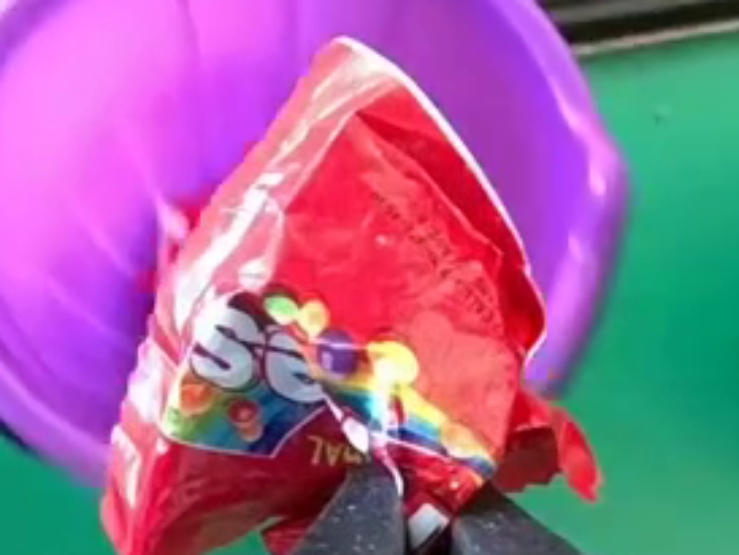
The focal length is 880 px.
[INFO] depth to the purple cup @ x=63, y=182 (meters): 0.246
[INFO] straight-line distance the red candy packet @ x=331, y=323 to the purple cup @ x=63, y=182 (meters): 0.168
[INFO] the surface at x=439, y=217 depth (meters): 0.111
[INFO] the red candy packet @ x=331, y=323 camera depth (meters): 0.103
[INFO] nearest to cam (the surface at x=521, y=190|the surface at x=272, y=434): surface at x=272, y=434
